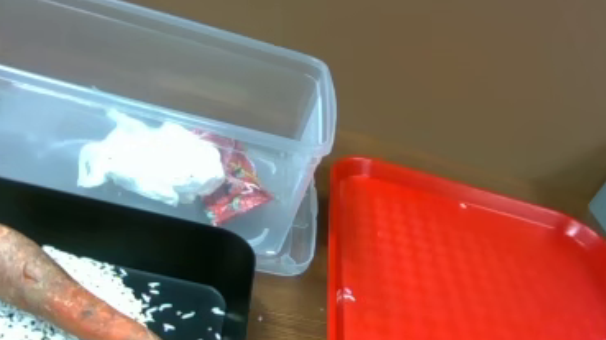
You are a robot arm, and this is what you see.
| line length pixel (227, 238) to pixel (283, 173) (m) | 0.054 |
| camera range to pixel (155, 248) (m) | 0.339 |
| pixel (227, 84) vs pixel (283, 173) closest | pixel (283, 173) |
